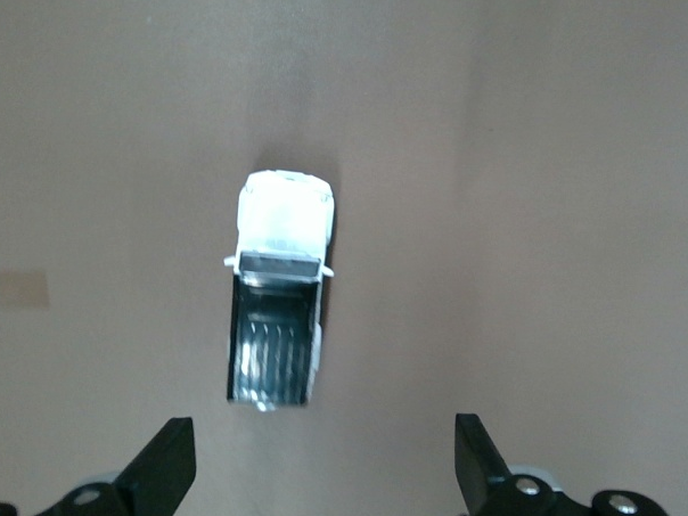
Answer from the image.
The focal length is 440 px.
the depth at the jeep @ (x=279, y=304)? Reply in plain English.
Around 227 mm.
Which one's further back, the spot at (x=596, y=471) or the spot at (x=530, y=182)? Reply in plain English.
It's the spot at (x=596, y=471).
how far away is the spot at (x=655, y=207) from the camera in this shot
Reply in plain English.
Roughly 280 mm.
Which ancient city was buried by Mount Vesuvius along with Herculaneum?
Pompeii was buried along with Herculaneum when Mount Vesuvius erupted in AD 79.
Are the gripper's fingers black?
Yes, the gripper's fingers are black.
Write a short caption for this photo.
A toy vehicle sits on a plain brownish surface in front of an open gripper.
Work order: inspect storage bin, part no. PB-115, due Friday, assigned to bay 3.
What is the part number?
The part number is PB-115.
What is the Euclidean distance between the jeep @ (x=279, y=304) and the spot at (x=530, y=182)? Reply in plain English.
About 170 mm apart.
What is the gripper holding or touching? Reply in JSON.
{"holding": null, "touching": null}
